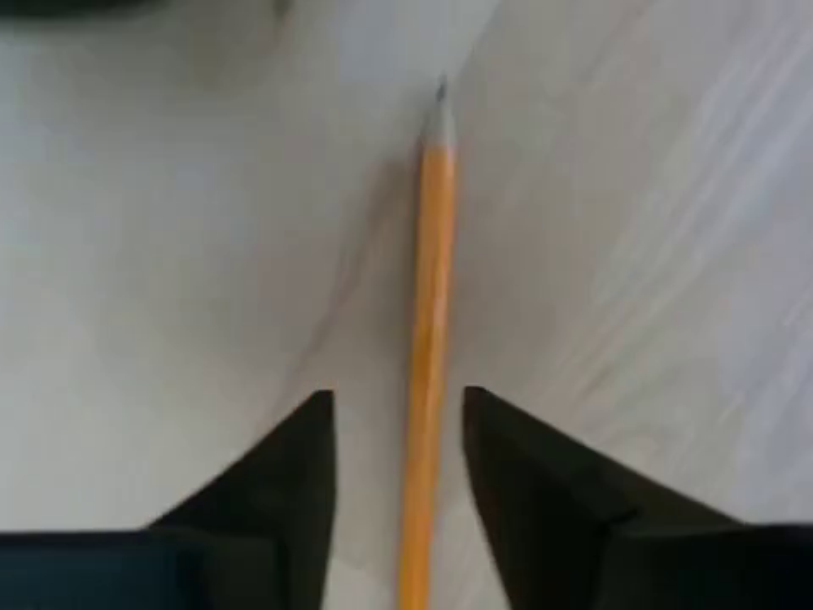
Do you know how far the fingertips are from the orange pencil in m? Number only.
0.053
